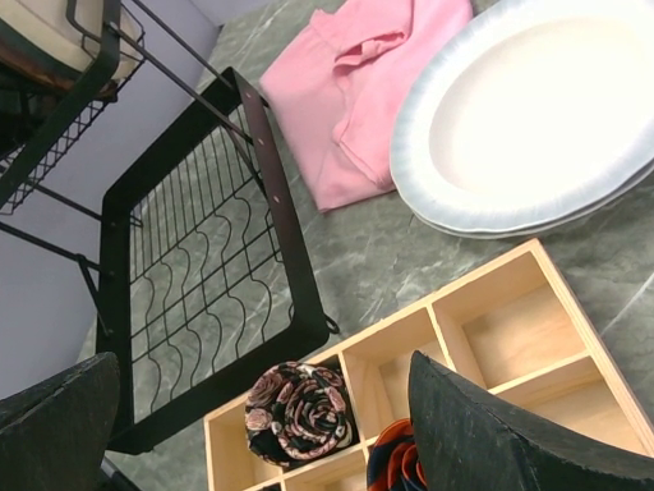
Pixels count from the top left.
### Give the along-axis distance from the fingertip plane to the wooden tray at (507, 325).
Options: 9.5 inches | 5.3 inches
5.3 inches

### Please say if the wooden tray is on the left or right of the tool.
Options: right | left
right

